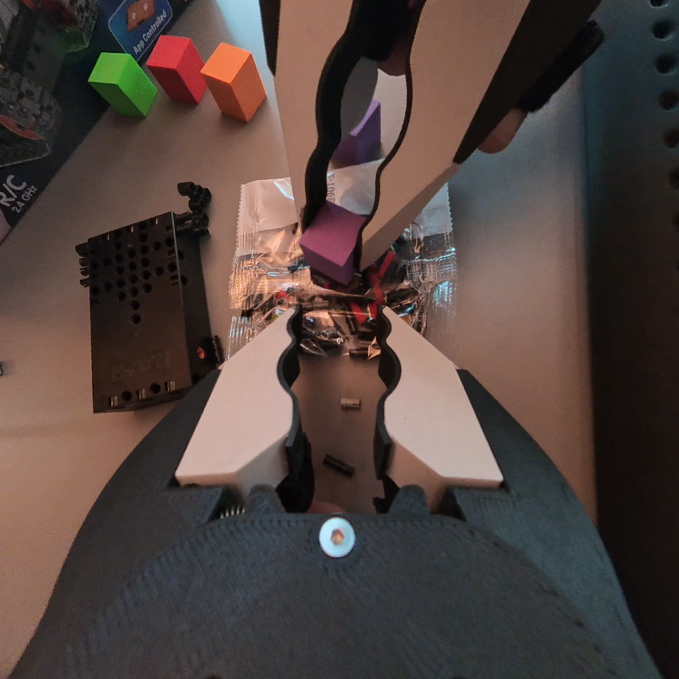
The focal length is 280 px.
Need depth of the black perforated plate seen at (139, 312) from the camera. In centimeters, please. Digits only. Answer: 15.6
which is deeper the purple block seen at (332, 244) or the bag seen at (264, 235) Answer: bag
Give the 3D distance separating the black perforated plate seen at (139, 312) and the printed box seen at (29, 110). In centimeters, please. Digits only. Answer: 16.9
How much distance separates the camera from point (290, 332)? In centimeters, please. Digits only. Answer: 11.1
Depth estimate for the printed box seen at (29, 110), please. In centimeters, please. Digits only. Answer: 18.8
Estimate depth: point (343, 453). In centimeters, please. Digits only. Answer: 14.9
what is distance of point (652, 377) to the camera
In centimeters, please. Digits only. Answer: 12.0
